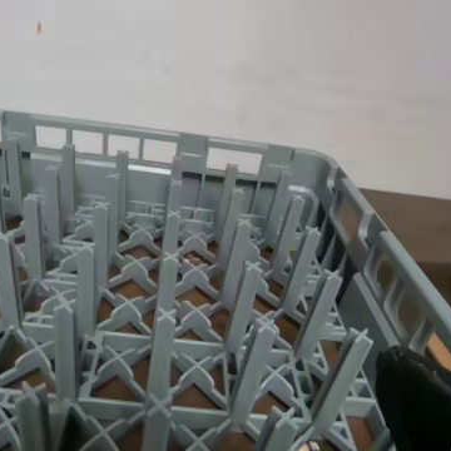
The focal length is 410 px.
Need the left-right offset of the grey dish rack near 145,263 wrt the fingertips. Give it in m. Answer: Best guess: 0.030 m left.
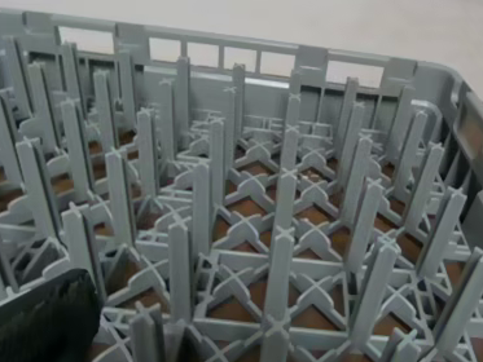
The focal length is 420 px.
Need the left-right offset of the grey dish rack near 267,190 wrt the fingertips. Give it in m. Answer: Best guess: 0.024 m left.
